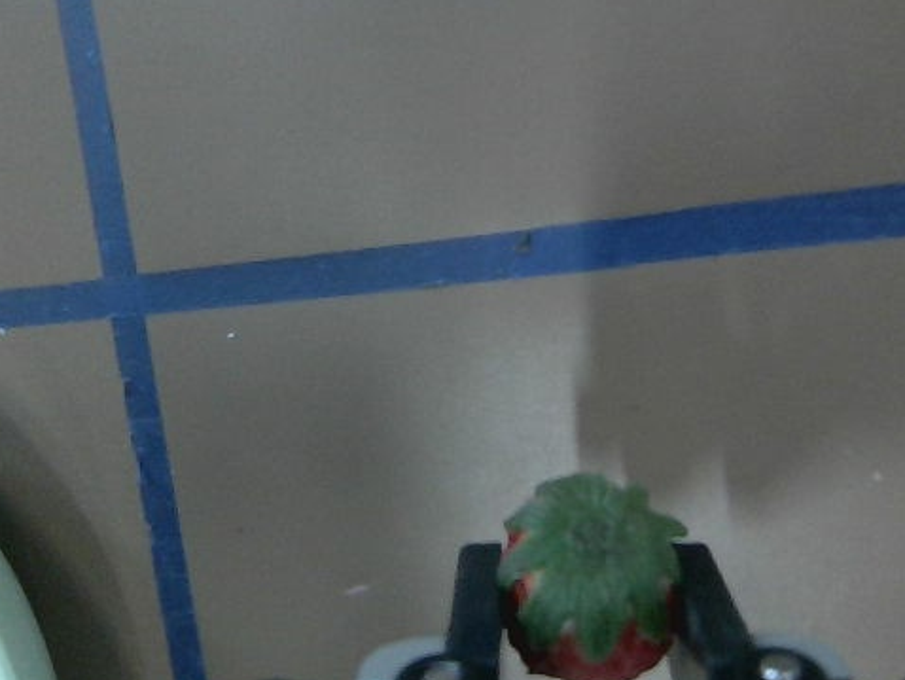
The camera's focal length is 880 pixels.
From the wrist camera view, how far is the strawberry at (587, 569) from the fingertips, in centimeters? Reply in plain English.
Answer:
The strawberry at (587, 569) lies roughly 2.7 centimeters from the fingertips.
